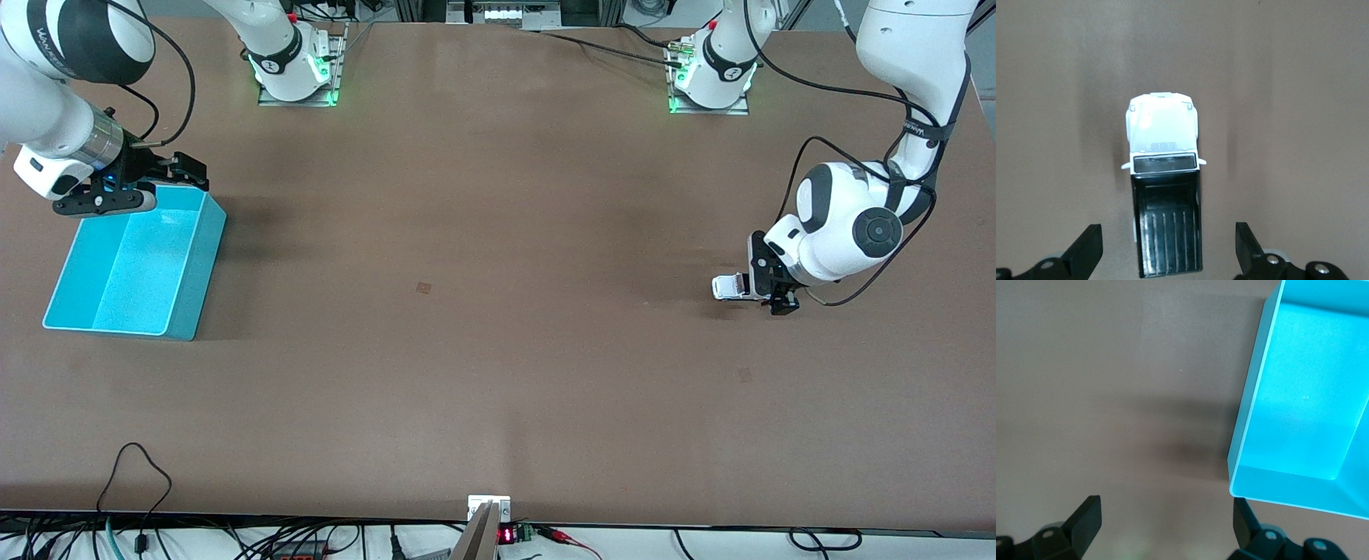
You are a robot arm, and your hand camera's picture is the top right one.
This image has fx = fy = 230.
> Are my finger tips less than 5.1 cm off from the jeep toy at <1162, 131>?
nope
